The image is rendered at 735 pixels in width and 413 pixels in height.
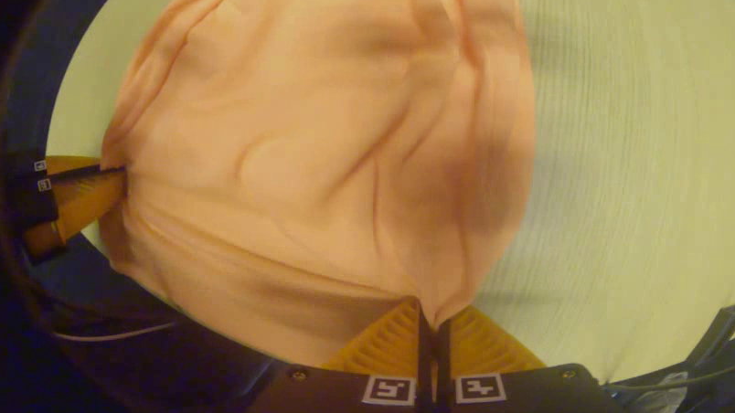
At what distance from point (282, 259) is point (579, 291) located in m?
0.151

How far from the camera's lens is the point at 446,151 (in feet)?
0.382

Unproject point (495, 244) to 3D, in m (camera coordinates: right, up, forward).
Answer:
(0.055, -0.020, 0.120)

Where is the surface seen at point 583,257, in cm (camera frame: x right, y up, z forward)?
(10.1, -3.2, 11.2)

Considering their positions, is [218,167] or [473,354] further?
[218,167]

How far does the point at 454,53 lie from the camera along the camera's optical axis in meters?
0.109

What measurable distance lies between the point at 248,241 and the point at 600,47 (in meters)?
0.226

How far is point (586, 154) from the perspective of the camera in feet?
0.352

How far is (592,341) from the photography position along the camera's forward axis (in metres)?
0.114

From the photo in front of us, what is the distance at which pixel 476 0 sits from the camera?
0.339 ft

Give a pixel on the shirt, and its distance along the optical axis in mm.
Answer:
(481, 129), 112 mm

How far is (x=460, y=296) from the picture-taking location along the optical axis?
0.125 meters

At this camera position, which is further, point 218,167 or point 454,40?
point 218,167

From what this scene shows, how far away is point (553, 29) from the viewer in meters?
0.104

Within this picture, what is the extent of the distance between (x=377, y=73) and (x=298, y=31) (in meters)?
0.054

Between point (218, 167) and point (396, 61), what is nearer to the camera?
point (396, 61)

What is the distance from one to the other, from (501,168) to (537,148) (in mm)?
22

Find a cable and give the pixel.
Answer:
(111, 334)

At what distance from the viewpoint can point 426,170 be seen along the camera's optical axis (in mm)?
120
